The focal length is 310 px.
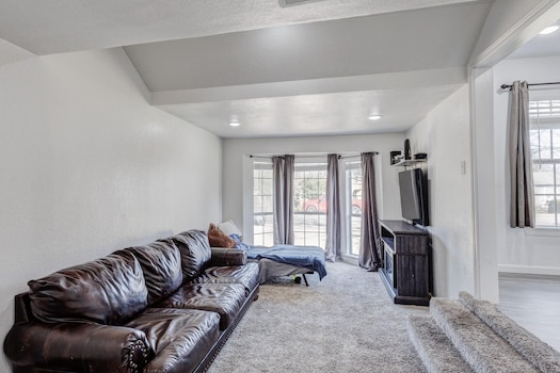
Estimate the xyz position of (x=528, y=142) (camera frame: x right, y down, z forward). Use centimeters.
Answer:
(321, -58, 430)

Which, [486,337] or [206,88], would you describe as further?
[206,88]

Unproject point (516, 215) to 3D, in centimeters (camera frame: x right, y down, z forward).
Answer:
(312, 38, 440)

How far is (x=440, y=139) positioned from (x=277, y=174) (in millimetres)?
2934

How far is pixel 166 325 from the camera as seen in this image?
209cm

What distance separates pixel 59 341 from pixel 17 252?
64 centimetres

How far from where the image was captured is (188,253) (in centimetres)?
329

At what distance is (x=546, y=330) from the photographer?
292 cm

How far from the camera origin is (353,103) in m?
3.41

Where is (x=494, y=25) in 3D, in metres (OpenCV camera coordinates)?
(1.57, -1.20, 2.41)

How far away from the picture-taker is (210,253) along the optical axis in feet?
12.4

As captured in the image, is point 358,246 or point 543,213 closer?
point 543,213

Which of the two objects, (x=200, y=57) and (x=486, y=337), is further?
(x=200, y=57)

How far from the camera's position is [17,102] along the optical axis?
182 cm

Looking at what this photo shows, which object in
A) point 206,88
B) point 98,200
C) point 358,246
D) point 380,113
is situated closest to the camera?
point 98,200

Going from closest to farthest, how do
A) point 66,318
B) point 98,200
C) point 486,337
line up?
point 66,318, point 486,337, point 98,200

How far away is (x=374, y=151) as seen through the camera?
5416mm

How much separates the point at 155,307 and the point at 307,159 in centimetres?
414

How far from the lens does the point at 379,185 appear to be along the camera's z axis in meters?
5.48

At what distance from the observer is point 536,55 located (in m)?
4.28

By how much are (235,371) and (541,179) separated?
4.69 meters

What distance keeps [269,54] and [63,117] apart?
1.81 m

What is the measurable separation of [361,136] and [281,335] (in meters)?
3.69
